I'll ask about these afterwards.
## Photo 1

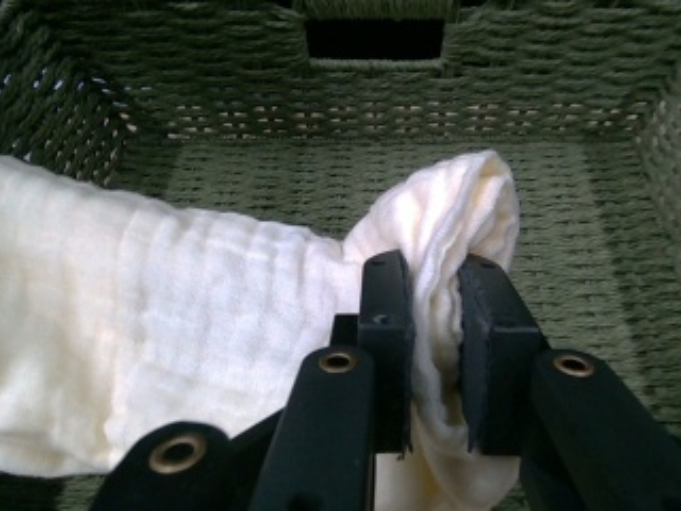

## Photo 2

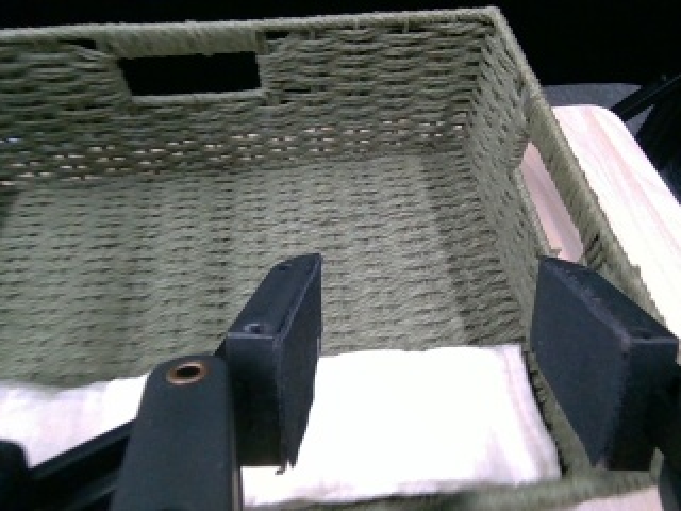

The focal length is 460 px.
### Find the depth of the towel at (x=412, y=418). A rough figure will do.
24cm.

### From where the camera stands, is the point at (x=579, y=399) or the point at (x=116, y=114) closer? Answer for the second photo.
The point at (x=579, y=399).

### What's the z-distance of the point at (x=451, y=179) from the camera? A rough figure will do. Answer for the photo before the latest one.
9cm.

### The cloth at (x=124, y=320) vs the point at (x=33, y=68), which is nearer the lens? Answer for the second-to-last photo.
The cloth at (x=124, y=320).

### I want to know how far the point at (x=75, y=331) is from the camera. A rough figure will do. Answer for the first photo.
10cm.

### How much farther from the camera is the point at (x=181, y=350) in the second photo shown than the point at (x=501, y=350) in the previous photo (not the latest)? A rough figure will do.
21cm.

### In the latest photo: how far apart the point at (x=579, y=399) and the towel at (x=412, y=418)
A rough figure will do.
17cm.

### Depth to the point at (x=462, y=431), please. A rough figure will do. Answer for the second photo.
23cm.

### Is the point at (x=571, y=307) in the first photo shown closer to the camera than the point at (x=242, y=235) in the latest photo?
Yes.

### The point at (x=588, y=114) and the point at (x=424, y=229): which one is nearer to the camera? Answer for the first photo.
The point at (x=424, y=229).

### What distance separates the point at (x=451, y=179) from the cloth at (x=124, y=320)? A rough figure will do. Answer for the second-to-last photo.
7cm.

